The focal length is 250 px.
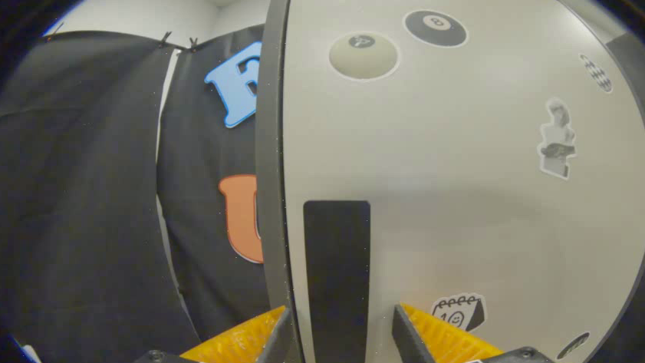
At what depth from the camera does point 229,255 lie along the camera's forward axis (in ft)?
2.375

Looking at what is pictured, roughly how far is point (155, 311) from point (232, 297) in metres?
0.335

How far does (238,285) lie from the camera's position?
709 millimetres

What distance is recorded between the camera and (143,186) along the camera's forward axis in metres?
0.709

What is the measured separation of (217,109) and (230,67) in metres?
0.207

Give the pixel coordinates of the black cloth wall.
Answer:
(81,224)

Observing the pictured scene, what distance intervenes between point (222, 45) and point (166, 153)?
56.2cm

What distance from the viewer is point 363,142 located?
5.09 inches

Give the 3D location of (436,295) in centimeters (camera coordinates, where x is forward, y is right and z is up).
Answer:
(11.4, 6.4, -7.2)

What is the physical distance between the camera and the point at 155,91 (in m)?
0.749

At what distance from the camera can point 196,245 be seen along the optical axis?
0.738 meters

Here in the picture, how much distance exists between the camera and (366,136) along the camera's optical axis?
0.129 m

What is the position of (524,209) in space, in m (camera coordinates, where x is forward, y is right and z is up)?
(0.105, 0.115, -0.014)

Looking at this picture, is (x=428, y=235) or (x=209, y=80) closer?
(x=428, y=235)

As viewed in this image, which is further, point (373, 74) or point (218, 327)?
point (218, 327)

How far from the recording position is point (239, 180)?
736mm

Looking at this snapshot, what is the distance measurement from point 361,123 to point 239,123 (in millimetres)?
720
